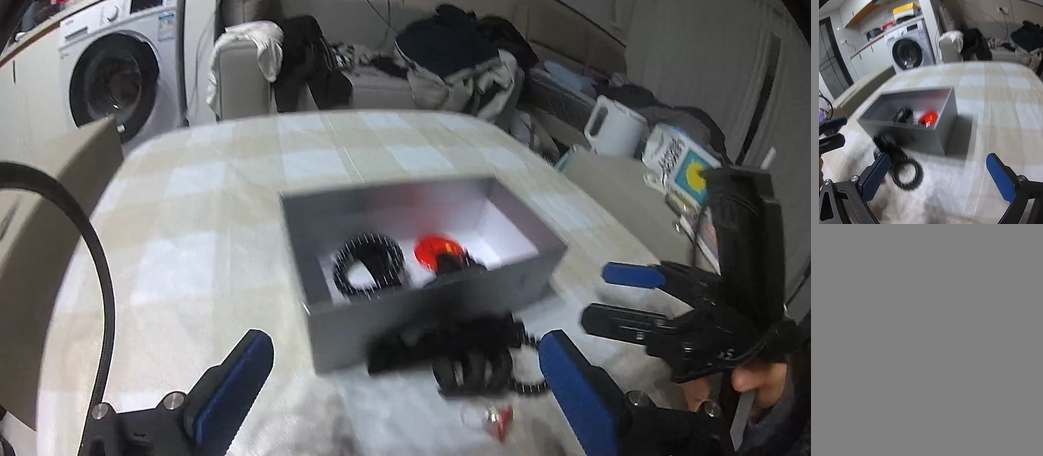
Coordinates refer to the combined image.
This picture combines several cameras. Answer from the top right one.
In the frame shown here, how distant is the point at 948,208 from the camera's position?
0.104 meters

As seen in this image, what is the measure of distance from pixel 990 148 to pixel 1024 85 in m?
0.250

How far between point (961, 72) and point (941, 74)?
0.082m

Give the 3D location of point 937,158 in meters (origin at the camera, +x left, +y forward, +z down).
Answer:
(-0.009, 0.168, 0.072)

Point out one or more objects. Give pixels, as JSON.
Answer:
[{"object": "black bead ring", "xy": [907, 174]}]

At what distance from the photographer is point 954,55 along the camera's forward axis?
39.38 inches

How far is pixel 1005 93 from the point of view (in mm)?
241

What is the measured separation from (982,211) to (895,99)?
0.908 feet

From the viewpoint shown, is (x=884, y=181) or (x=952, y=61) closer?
(x=884, y=181)

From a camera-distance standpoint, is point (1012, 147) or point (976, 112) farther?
point (976, 112)

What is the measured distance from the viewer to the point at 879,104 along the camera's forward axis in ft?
0.872

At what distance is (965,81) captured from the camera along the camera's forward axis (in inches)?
13.07

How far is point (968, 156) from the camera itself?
15.4 cm

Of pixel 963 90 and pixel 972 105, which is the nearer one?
pixel 972 105

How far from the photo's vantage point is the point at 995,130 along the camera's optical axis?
0.568ft

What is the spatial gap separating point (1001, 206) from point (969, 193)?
49 millimetres

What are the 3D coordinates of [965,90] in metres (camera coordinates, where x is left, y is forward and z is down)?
(-0.093, 0.297, -0.061)

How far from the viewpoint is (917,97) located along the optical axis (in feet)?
0.784
